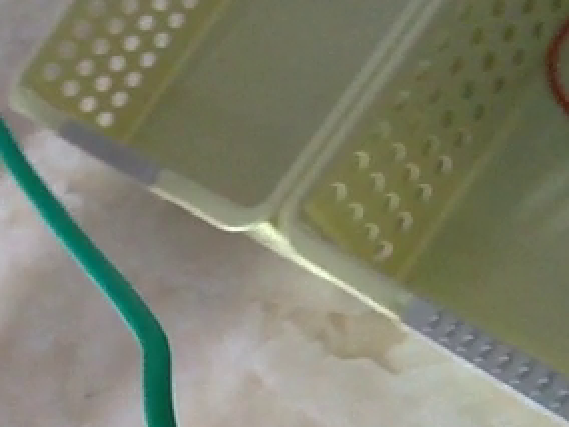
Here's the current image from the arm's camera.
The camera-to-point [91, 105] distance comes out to 46.6 cm.
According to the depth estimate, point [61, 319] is 44.4 cm from the camera.
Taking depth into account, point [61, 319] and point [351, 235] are 20.4 cm apart.
